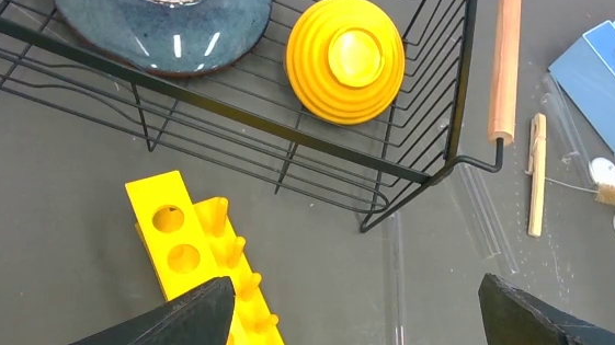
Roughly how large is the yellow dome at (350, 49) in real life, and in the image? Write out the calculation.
Actual span ≈ 12.2 cm
Opposite edges: (318, 115), (373, 4)
Span in pixels = √((373 − 318)² + (115 − 4)²) = 124 px
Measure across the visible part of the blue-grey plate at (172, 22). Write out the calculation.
Actual span ≈ 18.3 cm
Opposite edges: (68, 21), (268, 21)
Span in pixels = 268 − 68 = 200 px
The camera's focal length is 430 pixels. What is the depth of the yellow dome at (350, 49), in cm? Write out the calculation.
Distance = focal length × actual span ÷ span in pixels = 430 × 12.2 ÷ 124 = 42.3 cm
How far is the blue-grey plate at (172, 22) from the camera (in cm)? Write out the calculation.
Distance = focal length × actual span ÷ span in pixels = 430 × 18.3 ÷ 200 = 39.3 cm
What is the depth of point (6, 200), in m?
0.354
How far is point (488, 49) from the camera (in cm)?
61.2
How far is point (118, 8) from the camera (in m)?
0.389
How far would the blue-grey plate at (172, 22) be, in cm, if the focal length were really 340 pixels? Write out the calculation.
Distance = focal length × actual span ÷ span in pixels = 340 × 18.3 ÷ 200 = 31.1 cm
